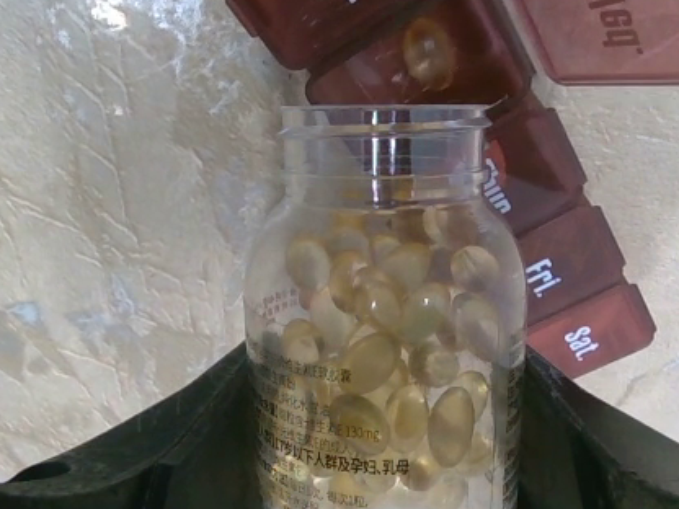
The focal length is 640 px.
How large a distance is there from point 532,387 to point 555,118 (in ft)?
0.181

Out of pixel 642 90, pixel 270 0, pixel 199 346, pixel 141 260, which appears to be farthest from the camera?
pixel 199 346

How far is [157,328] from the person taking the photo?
0.188 metres

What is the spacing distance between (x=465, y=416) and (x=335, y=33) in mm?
70

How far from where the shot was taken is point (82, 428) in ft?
0.699

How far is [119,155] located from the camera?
0.506 feet

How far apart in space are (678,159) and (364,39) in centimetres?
9.4

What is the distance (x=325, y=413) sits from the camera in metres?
0.102

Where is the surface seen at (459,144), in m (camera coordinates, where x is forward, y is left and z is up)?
(0.103, -0.019, 0.018)

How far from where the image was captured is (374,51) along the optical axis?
0.118 meters

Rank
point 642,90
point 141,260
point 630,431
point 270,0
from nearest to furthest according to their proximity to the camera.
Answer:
point 630,431 < point 270,0 < point 642,90 < point 141,260

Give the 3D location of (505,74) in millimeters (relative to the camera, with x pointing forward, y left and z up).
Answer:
(123, -32, 35)

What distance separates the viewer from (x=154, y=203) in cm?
16.2

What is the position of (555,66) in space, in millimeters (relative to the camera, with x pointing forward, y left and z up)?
(116, -40, 35)

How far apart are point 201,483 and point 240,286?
3.83 inches

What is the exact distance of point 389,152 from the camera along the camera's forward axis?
101mm

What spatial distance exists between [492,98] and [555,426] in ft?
0.217

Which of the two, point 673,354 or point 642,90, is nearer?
point 642,90

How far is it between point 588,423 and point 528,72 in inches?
2.74

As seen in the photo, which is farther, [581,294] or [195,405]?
[581,294]

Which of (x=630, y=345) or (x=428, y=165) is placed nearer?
(x=428, y=165)

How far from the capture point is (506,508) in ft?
0.364

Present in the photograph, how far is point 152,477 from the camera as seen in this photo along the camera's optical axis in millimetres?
71
